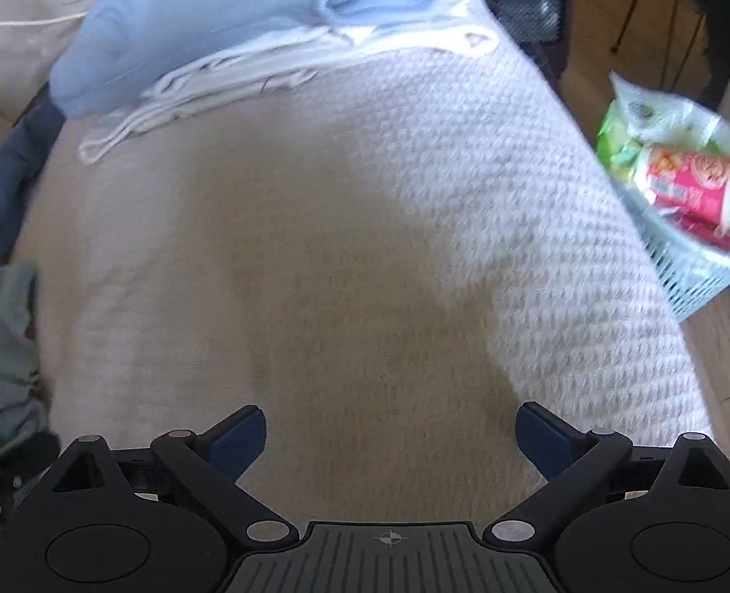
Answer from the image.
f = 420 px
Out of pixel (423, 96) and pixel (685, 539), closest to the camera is pixel (685, 539).
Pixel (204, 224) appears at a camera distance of 23 centimetres.
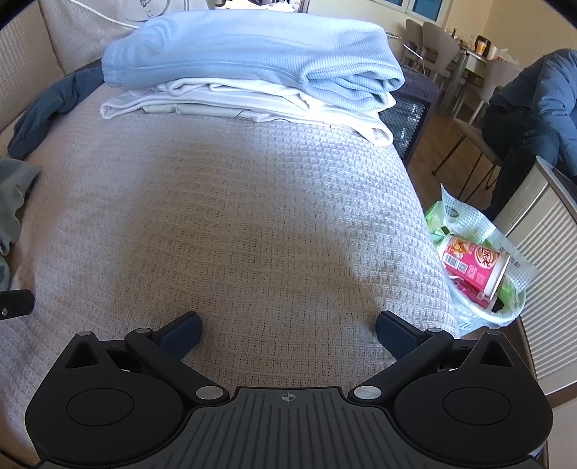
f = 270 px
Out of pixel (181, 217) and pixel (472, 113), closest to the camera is pixel (181, 217).
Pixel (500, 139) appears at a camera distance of 67 centimetres.
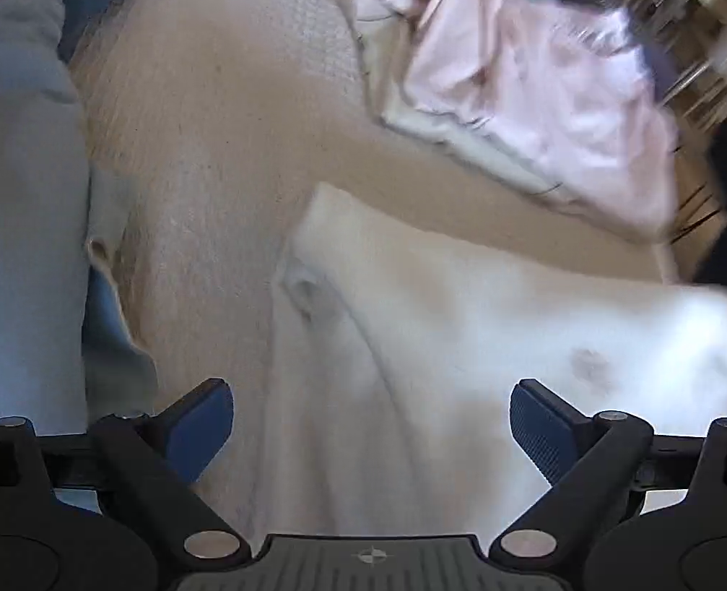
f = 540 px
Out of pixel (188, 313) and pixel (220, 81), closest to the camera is pixel (188, 313).
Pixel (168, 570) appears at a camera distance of 6 centimetres.
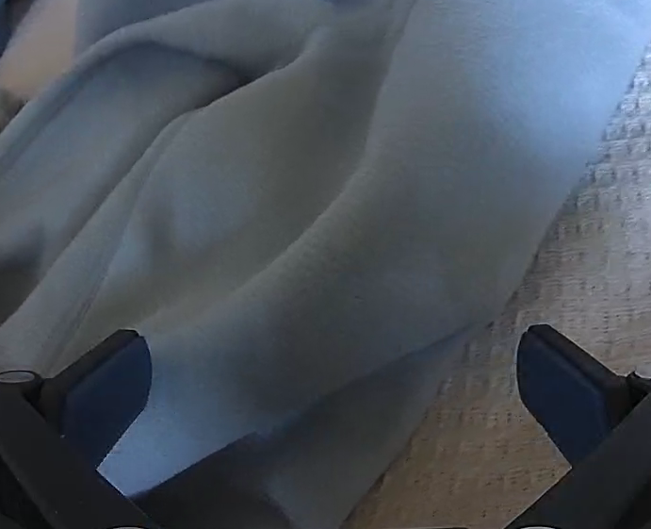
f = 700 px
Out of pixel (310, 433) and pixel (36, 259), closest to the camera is pixel (310, 433).
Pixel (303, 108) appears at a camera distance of 21 centimetres.
